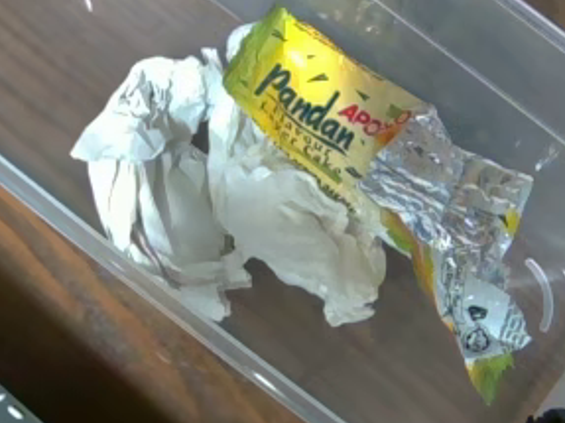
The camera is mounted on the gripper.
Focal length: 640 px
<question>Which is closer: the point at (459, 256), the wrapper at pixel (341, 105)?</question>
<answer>the point at (459, 256)</answer>
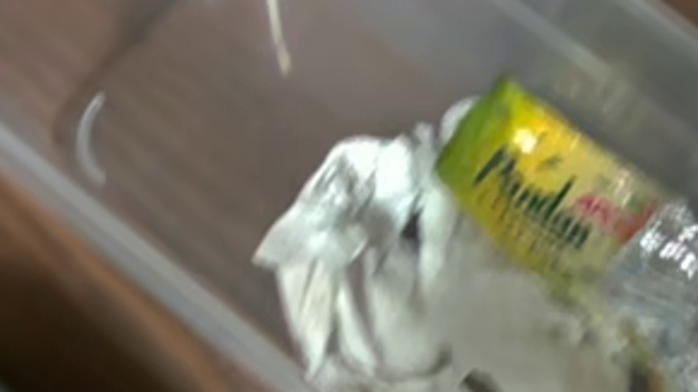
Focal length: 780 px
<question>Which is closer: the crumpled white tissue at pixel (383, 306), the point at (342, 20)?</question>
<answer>the crumpled white tissue at pixel (383, 306)</answer>
